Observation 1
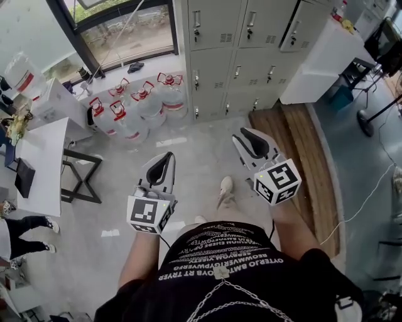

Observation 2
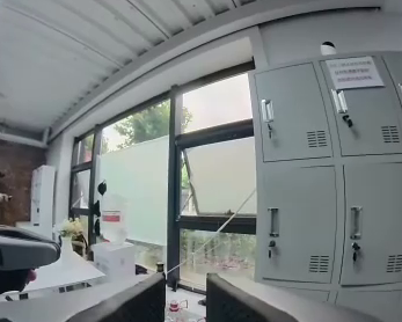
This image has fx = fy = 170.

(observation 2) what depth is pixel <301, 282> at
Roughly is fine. About 0.5 m.
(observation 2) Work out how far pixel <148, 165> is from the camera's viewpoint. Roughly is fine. About 2.0 m.
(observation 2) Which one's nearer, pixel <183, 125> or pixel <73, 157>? Pixel <183, 125>.
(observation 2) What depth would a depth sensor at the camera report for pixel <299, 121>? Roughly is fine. About 0.7 m.
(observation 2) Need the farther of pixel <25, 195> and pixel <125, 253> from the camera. Pixel <25, 195>.
